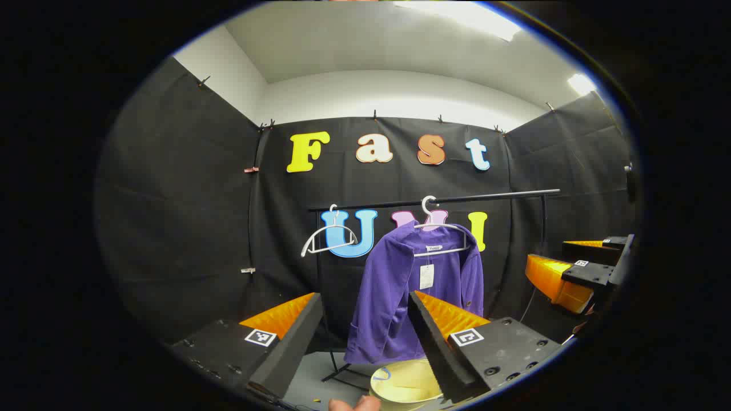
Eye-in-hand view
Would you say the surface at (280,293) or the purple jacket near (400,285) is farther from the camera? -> The surface at (280,293)
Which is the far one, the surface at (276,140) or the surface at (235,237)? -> The surface at (276,140)
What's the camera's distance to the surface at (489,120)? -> Roughly 120.1 centimetres
